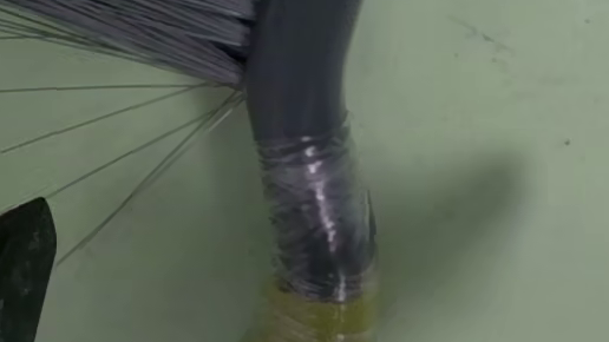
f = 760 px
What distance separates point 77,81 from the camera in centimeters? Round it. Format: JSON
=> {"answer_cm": 16}
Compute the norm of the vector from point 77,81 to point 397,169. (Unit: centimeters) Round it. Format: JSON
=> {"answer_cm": 7}
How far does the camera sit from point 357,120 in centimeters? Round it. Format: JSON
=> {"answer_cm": 16}
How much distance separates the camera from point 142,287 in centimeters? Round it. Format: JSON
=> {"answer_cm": 17}
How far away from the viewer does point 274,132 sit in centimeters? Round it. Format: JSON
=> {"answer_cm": 12}
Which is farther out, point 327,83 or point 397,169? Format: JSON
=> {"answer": "point 397,169"}
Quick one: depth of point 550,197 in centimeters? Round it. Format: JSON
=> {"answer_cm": 16}
